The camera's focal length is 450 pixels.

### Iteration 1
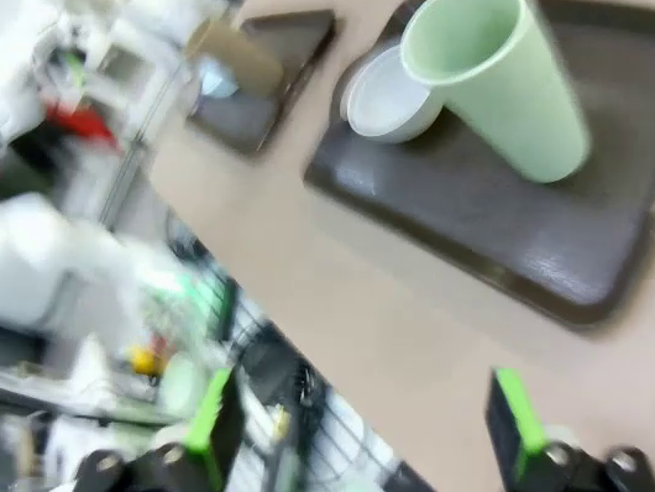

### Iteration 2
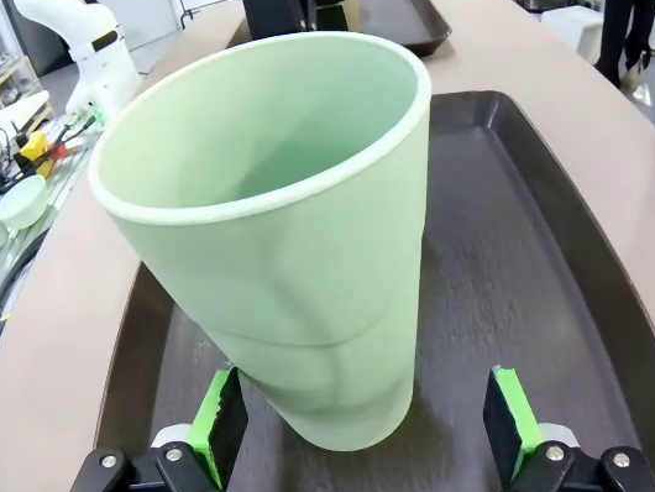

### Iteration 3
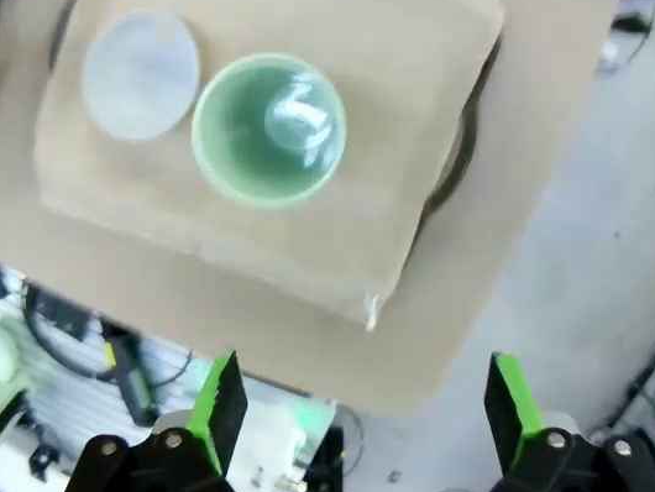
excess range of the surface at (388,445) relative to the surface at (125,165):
107.5 cm
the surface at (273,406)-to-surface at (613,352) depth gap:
62.7 cm
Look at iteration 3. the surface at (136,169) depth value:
41.4 cm
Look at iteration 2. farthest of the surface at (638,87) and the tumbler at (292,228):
the surface at (638,87)
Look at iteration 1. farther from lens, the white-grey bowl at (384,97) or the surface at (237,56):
the surface at (237,56)
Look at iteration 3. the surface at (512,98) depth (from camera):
38.3 cm
